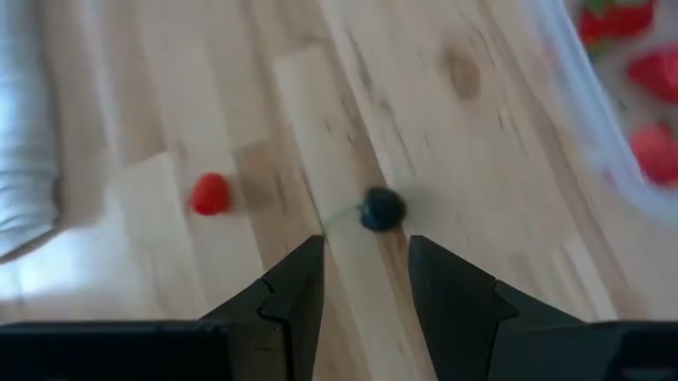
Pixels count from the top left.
1. When shrinking the frame from the right edge only, which survives the crop longest, the red berry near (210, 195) or the strawberry near (650, 69)?
A) the red berry
B) the strawberry
A
2. Suppose the image were accidentally flipped horizontally. Would the strawberry near (650, 69) then show up to the left or right of the red berry?
A) left
B) right
A
3. Suppose the image is rotated 180 degrees. Which of the strawberry near (650, 69) or the red berry would end up nearer the top edge?
A) the red berry
B) the strawberry
A
